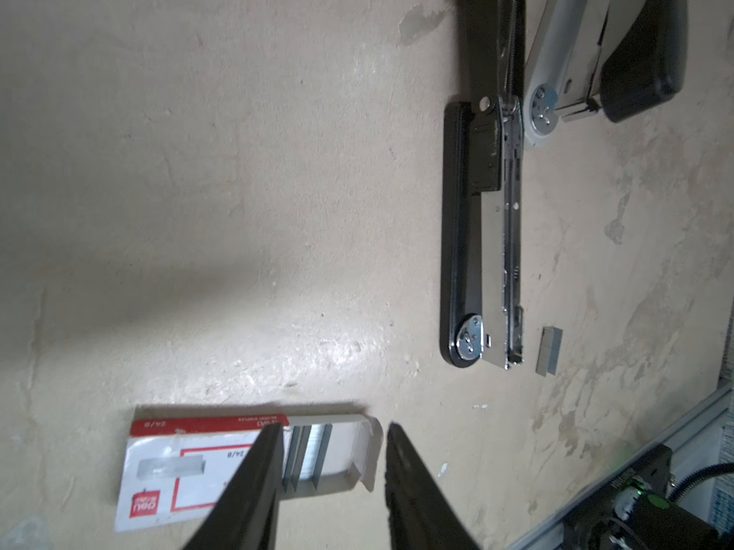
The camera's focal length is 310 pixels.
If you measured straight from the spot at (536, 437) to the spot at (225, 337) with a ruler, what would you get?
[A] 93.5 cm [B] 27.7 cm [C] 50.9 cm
[B] 27.7 cm
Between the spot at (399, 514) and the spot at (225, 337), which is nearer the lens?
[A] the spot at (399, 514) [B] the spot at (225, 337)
[A] the spot at (399, 514)
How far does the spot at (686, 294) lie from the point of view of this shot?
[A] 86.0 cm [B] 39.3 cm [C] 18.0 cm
[B] 39.3 cm
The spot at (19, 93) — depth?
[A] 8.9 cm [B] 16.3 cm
[A] 8.9 cm
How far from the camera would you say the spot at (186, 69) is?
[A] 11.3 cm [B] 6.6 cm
[A] 11.3 cm
